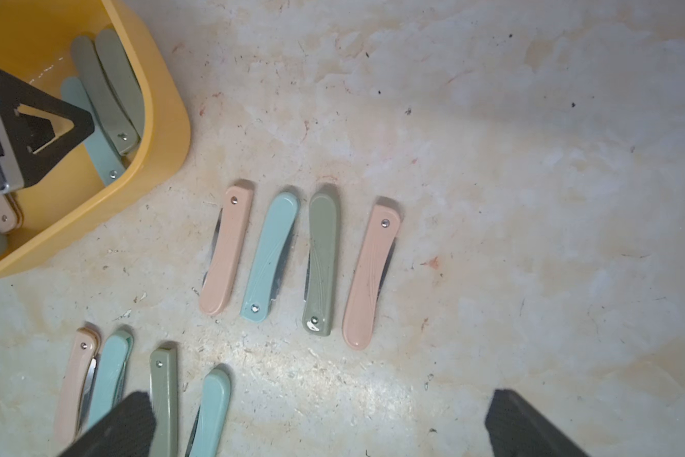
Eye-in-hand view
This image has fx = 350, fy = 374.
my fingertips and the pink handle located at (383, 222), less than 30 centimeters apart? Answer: Yes.
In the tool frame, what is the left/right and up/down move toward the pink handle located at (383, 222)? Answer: Right: 4.0 centimeters, then down: 3.3 centimeters.
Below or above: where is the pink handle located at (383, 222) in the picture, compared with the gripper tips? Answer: Above.
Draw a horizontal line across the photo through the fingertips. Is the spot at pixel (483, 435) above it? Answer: No.
